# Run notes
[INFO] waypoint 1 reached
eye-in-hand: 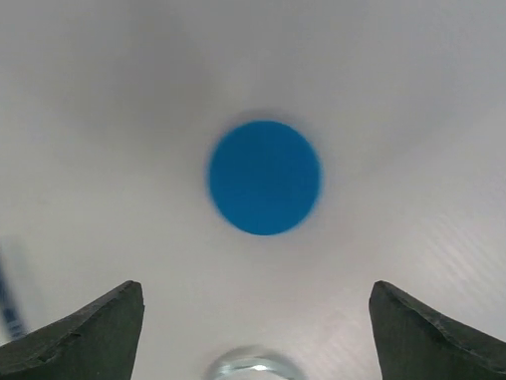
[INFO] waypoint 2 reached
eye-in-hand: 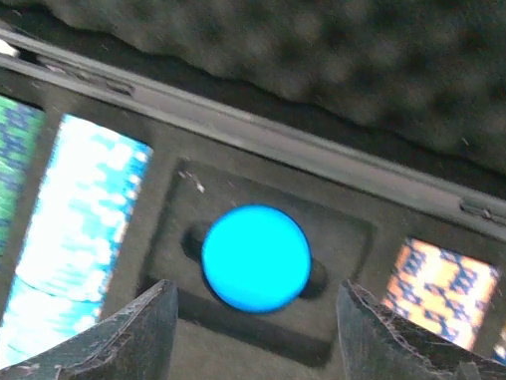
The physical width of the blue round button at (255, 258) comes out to 5.1 cm.
